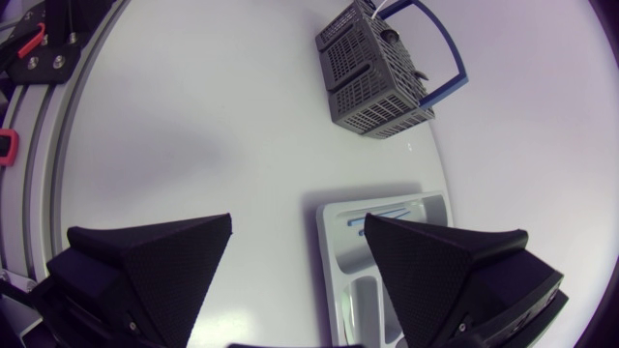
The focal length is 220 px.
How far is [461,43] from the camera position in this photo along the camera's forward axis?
1.829ft

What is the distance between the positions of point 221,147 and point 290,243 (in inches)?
4.93

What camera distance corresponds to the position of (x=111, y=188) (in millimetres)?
136

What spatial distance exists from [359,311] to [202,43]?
40.6 centimetres

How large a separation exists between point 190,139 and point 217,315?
170 millimetres

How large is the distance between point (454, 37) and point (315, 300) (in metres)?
0.924

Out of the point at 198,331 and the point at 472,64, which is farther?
the point at 472,64

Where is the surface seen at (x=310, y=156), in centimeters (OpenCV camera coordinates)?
(1.4, -0.9, 28.5)

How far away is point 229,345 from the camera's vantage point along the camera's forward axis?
0.148 meters

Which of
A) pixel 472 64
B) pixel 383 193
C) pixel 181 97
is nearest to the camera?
pixel 181 97

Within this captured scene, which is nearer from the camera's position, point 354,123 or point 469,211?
point 354,123

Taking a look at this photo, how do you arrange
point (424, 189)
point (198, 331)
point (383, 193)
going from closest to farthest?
1. point (198, 331)
2. point (383, 193)
3. point (424, 189)

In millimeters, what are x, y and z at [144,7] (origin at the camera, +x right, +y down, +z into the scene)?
(-217, -217, 188)

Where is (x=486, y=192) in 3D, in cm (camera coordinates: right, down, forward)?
(59.7, 9.6, 51.7)

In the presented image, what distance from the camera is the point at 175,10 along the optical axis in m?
0.219

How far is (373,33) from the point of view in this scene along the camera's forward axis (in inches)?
10.73

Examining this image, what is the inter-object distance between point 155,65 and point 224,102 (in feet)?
0.319

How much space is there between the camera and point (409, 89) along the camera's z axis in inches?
10.60

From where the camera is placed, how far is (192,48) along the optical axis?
22.3 centimetres

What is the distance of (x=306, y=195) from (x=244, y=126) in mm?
108

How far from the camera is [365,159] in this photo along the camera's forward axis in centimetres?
35.5

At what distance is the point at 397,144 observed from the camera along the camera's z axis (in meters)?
0.456

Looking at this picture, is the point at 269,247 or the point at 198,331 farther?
the point at 269,247
